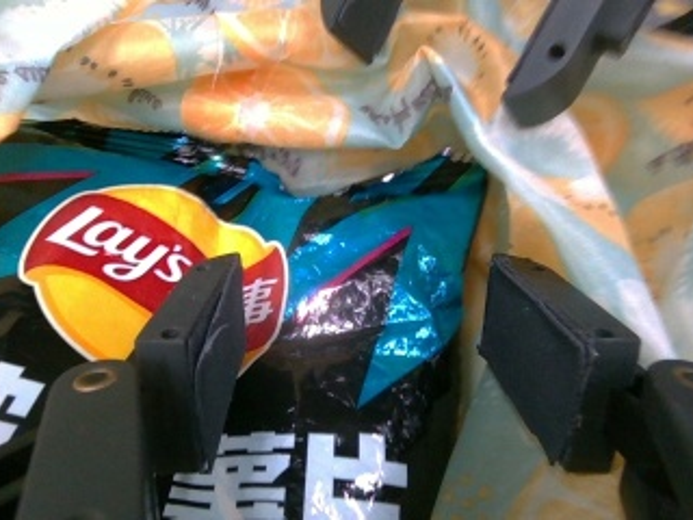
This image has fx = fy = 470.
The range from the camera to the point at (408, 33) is 14 centimeters.
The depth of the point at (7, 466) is 6 centimeters.
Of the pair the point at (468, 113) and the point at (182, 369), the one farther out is the point at (468, 113).
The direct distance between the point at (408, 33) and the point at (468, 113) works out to 4 centimeters.
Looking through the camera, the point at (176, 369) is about 6 centimeters away.
